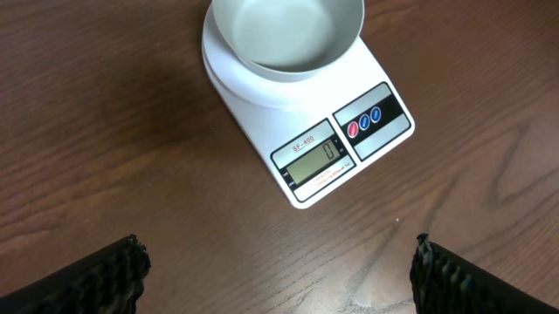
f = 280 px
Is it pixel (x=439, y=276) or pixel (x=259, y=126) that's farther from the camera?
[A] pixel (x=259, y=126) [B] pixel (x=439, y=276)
A
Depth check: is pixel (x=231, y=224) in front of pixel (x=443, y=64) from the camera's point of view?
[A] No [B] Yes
B
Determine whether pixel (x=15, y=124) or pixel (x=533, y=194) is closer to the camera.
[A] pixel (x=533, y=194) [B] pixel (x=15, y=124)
B
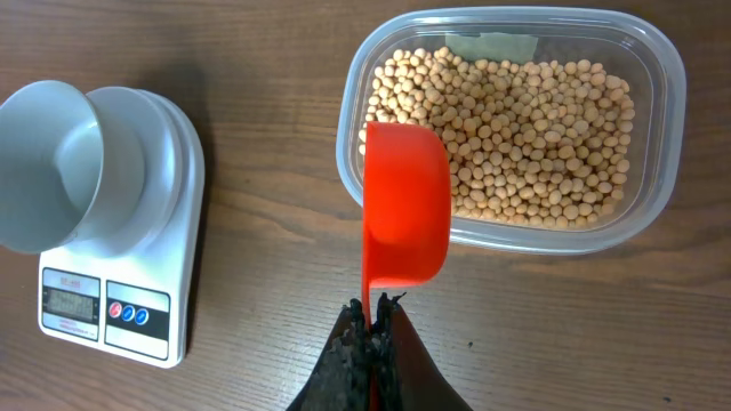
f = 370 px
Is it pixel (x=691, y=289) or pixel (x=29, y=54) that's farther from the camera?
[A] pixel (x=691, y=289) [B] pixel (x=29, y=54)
B
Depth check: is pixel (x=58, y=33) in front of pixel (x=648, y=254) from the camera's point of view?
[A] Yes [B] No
B
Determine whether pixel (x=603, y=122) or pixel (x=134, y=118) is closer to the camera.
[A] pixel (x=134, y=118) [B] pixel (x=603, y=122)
B
